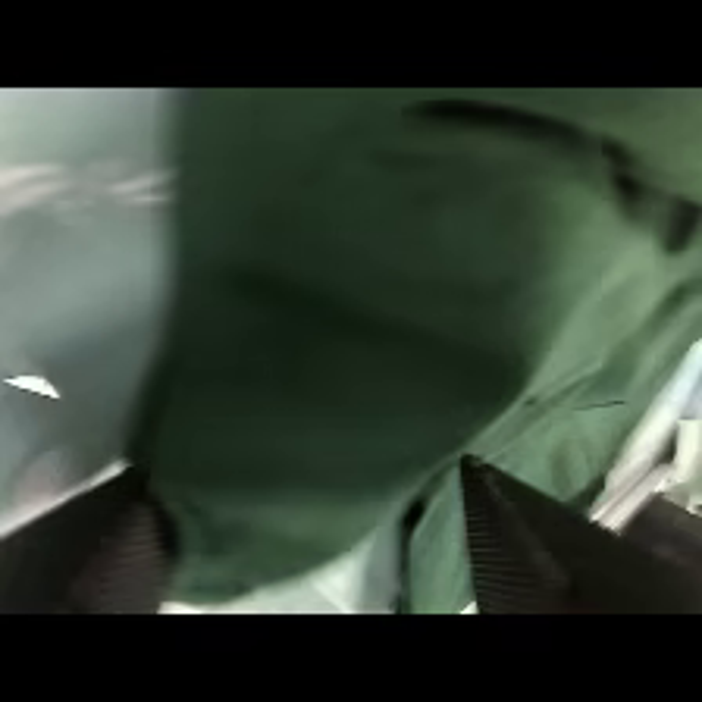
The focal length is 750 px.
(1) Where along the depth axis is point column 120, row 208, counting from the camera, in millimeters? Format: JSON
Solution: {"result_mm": 129}
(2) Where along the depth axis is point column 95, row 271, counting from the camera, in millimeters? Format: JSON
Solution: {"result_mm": 131}
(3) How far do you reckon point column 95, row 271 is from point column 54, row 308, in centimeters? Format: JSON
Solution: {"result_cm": 0.9}
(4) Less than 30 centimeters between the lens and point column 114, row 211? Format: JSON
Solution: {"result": true}
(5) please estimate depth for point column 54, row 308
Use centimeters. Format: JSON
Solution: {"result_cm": 12.9}
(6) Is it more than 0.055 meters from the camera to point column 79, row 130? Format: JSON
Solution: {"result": true}
